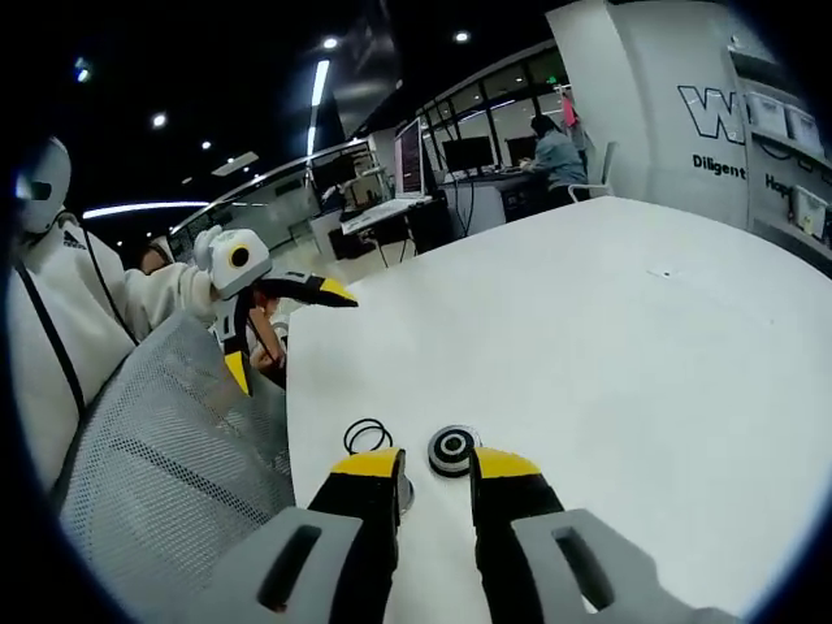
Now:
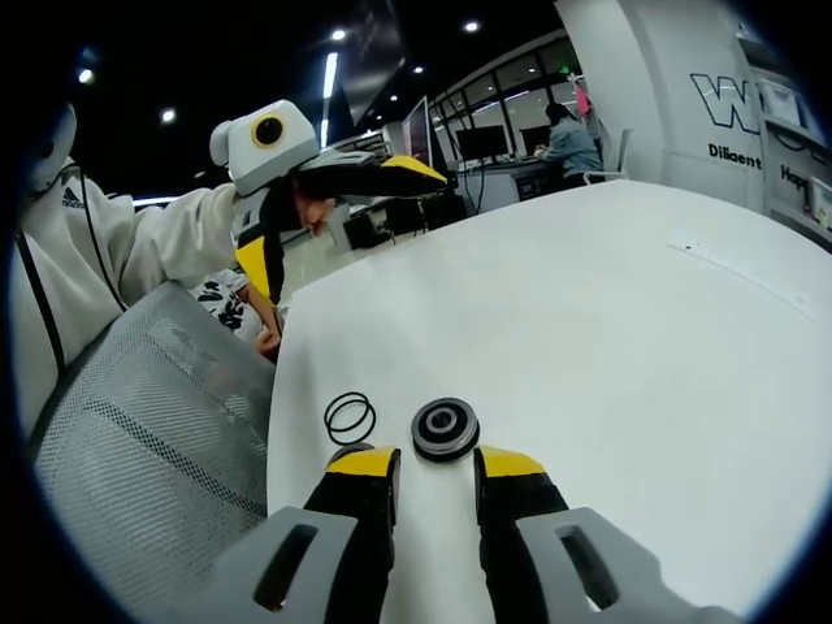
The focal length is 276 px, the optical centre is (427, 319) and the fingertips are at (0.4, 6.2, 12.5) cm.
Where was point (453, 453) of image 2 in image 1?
[463, 471]
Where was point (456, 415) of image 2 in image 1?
[465, 440]
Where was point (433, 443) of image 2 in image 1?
[446, 463]
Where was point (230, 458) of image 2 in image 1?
[258, 482]
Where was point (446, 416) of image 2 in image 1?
[457, 441]
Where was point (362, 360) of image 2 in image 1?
[371, 388]
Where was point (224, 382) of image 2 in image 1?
[236, 408]
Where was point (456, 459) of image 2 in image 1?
[465, 475]
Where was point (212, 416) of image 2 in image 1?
[235, 445]
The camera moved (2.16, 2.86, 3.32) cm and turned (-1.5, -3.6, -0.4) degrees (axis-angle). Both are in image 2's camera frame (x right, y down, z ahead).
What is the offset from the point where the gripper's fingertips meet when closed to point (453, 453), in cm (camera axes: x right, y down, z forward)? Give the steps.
Match in image 1: (463, 471)
Lens distortion: too large to triangulate
Depth ≈ 14.8 cm
Right of the camera ≈ 1.5 cm
Down from the camera ≈ 7.9 cm
From the fingertips = (right, down, depth) - fingertips = (1.5, 7.9, 14.8) - (0.4, 6.2, 12.5) = (1.1, 1.7, 2.3) cm
Is that point where the fingertips would close? no
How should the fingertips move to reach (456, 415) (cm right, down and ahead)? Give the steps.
Match in image 1: (465, 440)
Lens distortion: small
With the camera's turn undone = (465, 440) rotated by (1.5, 3.6, 0.4) degrees = (481, 433)
Parallax in x = 481 - 456 = 25 px
Pixels from centre = 481 - 427 = 54 px
Depth = (focal length × move right - pixels from centre × move ahead) / parallax = (276 × 2.16 - 54 × 3.32) / 25 = (596.16 - 179.28) / 25 = 416.88 / 25 = 16.7 cm
Right of the camera ≈ 1.9 cm
Down from the camera ≈ 6.1 cm
From the fingertips = (right, down, depth) - fingertips = (1.9, 6.1, 16.7) - (0.4, 6.2, 12.5) = (1.5, -0.1, 4.2) cm
Is that point where the fingertips would close? no
